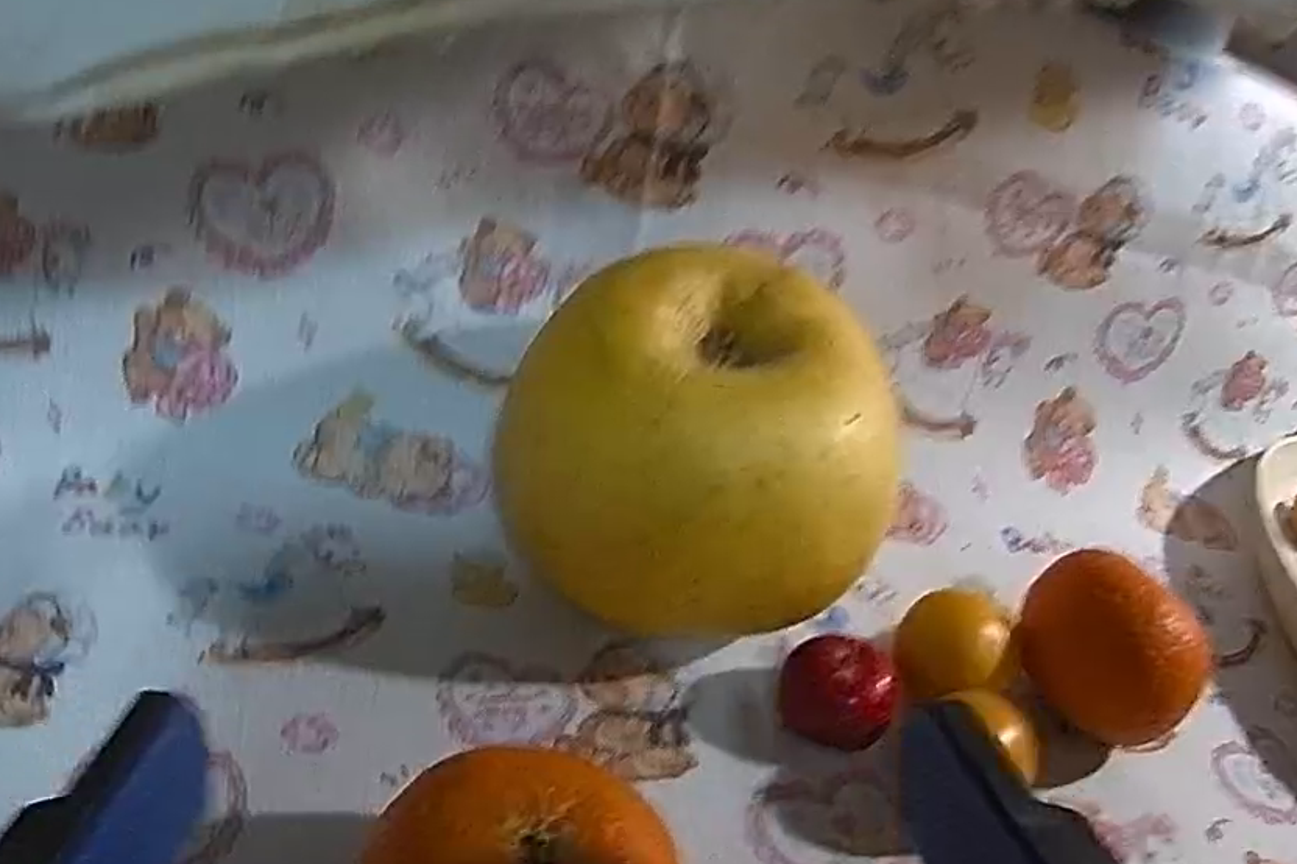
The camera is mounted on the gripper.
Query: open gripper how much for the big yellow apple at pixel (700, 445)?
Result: 0.081 meters
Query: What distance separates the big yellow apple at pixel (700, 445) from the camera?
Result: 0.168 meters
